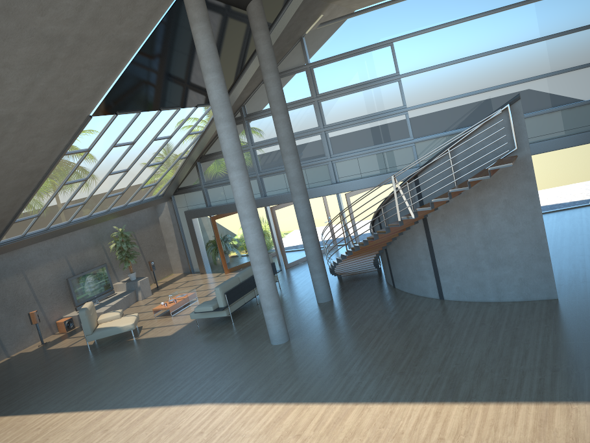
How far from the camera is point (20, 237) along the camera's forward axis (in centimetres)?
1465

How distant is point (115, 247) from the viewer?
1839 cm

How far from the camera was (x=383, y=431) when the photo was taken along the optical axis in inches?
285

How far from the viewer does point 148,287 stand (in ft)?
60.9

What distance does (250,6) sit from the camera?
12.4 meters

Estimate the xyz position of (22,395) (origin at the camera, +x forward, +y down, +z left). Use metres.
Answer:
(11.94, 3.58, 5.62)

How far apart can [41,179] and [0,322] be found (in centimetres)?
472

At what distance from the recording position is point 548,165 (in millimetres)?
25712

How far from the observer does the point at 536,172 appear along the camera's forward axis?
24731mm

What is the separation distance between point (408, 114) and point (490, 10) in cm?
326

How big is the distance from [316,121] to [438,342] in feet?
29.0

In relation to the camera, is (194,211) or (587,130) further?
(194,211)

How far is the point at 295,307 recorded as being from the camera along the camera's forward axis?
13413 mm

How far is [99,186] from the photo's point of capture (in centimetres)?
1532

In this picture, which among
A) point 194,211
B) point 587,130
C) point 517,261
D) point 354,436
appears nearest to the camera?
point 354,436

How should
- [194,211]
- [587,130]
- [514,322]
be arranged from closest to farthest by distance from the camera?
[514,322] → [587,130] → [194,211]

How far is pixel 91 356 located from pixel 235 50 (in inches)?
316

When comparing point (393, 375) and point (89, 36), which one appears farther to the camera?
point (89, 36)

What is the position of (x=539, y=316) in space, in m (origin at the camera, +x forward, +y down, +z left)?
(9.53, 1.58, -4.04)

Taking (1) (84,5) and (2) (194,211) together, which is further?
(2) (194,211)

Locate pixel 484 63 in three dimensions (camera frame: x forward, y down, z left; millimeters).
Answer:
(14692, -4048, -4874)

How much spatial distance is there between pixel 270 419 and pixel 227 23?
8351 mm

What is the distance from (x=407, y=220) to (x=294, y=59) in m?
8.05
